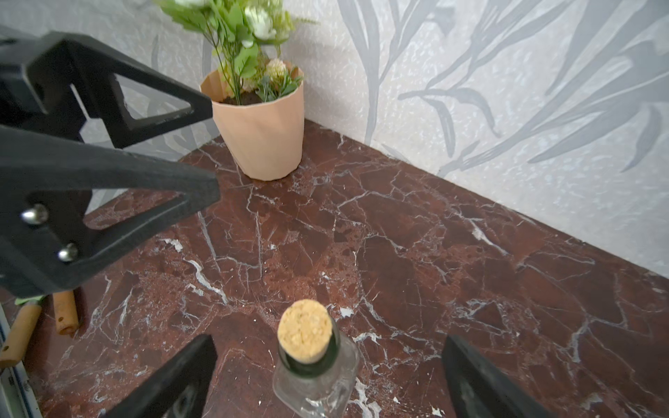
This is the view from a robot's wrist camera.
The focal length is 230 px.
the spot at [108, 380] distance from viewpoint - 322 mm
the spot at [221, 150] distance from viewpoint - 628 mm
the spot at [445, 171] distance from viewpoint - 560 mm
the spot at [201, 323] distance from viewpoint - 367 mm
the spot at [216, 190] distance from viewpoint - 123 mm
